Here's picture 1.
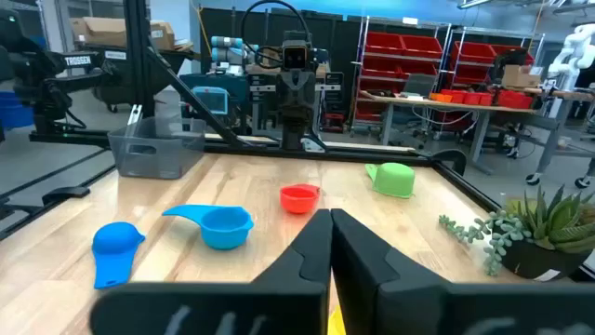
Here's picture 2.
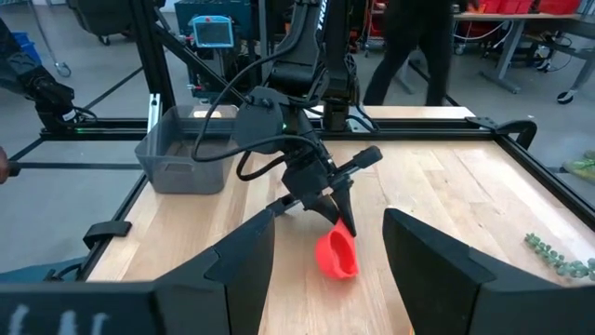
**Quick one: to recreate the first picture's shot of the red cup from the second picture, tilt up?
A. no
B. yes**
A.

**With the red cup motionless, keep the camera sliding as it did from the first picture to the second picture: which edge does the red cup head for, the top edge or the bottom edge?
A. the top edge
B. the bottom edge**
B.

